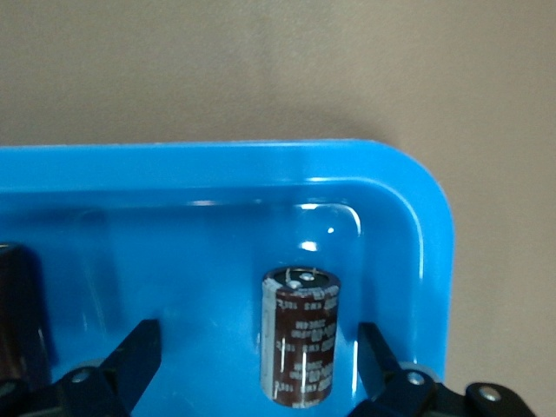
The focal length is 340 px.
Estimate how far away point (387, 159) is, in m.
0.106
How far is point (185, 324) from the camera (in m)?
0.146
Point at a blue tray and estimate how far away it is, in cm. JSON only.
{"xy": [417, 226], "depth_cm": 11.0}
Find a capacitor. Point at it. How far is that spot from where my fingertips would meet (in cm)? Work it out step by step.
Where the fingertips would meet: pixel (259, 339), depth ~ 16.4 cm
Capacitor: pixel (301, 337), depth ~ 11.9 cm
Ahead = object depth - fingertip depth = 11.9 - 16.4 = -4.5 cm
Right of the fingertips ~ 1.8 cm
Down from the fingertips ~ -1.8 cm
Total distance = sqrt(ahead**2 + right**2 + down**2) = sqrt((-4.5)**2 + 1.8**2 + (-1.8)**2) = 5.2 cm
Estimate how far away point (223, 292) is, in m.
0.145
